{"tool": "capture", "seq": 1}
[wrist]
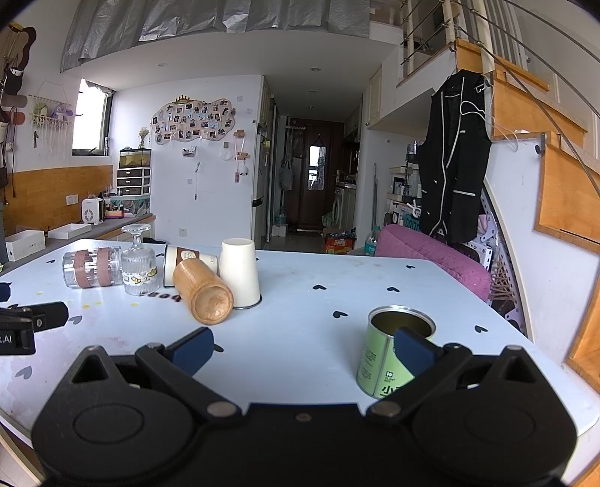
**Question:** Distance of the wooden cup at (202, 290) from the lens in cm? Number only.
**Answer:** 36

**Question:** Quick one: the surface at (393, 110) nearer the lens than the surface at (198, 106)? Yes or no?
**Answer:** Yes

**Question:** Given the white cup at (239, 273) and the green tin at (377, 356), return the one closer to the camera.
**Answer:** green tin

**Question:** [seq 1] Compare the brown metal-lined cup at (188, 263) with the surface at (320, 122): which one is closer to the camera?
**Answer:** brown metal-lined cup at (188, 263)

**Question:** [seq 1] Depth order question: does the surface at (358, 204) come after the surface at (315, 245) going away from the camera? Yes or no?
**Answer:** No

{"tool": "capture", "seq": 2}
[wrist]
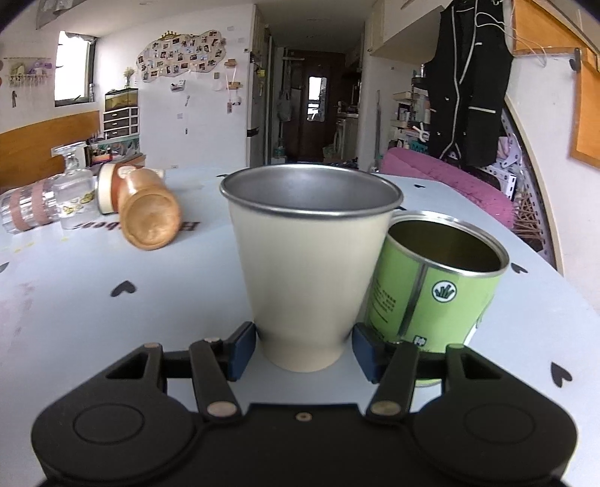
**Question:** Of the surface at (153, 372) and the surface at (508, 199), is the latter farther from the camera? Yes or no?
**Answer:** Yes

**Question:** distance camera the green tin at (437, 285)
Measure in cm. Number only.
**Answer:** 10

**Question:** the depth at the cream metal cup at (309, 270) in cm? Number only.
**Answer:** 10

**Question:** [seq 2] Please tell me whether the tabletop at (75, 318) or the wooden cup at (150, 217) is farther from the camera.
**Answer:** wooden cup

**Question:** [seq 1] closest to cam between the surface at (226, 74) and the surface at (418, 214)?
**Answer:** surface at (418, 214)

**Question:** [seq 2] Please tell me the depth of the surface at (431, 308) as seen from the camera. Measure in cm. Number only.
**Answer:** 11

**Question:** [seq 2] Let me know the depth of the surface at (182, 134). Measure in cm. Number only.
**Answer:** 222

